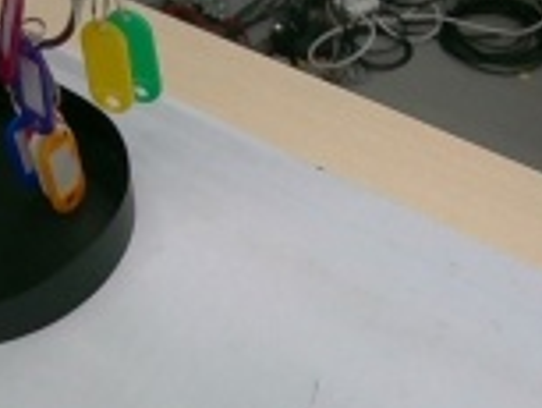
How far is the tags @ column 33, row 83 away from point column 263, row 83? 19.2 centimeters
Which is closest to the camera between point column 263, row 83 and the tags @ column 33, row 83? The tags @ column 33, row 83
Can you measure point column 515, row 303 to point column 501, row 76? 124.0 centimeters
